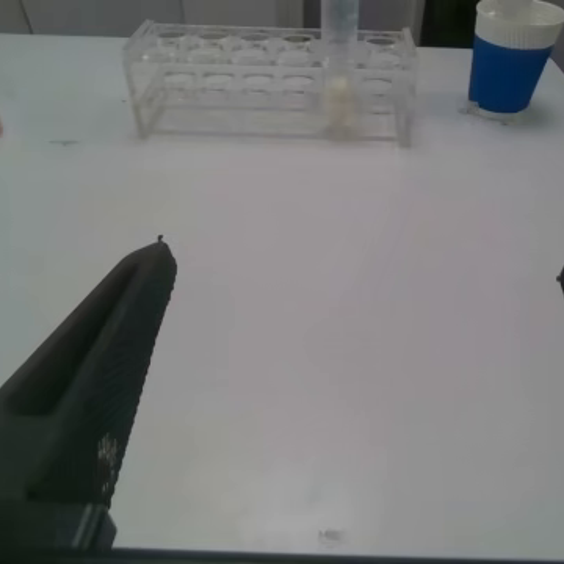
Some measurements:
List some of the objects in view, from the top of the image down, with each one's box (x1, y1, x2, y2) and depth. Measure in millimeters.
clear plastic test tube: [321, 0, 359, 136], 446 mm
clear test tube rack: [124, 20, 417, 147], 447 mm

